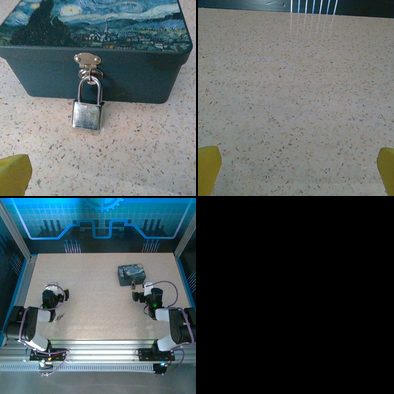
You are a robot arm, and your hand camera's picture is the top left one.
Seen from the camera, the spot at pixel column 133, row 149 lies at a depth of 16.2 cm.
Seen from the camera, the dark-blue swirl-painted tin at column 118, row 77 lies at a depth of 16.4 cm.
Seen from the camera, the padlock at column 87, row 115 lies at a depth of 16.6 cm.
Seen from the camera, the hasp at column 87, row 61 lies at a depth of 15.0 cm.
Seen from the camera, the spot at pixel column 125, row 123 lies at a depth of 18.0 cm.
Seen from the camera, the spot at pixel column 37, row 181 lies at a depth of 15.4 cm.
